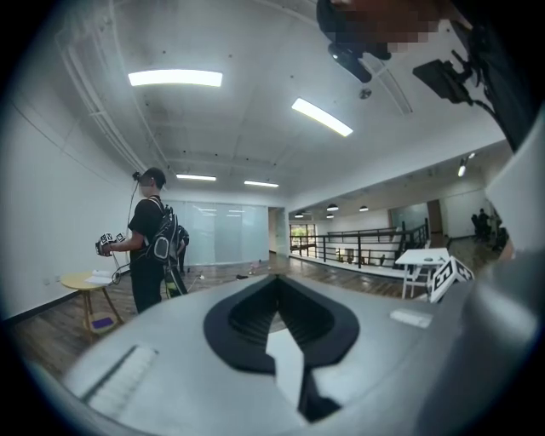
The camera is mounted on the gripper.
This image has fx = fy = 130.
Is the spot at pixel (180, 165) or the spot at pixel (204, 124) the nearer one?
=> The spot at pixel (204, 124).
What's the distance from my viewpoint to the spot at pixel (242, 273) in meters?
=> About 3.21 m.
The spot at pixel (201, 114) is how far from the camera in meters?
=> About 2.11 m.
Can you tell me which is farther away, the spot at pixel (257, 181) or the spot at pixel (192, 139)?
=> The spot at pixel (257, 181).
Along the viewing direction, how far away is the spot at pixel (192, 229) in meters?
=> About 3.95 m.
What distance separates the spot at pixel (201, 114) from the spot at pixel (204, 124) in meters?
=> About 0.31 m.
